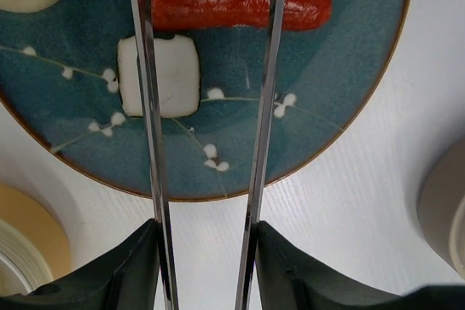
Query: Robot, is the red sausage at (234, 2) under 200 millimeters from your finger tips? Write 1 for yes and 0 for no.
Result: 1
Query: How far is the fingertip position from the teal plate at (340, 88)? Report lengths in millimetres. Tell me briefly.
Result: approx 106 millimeters
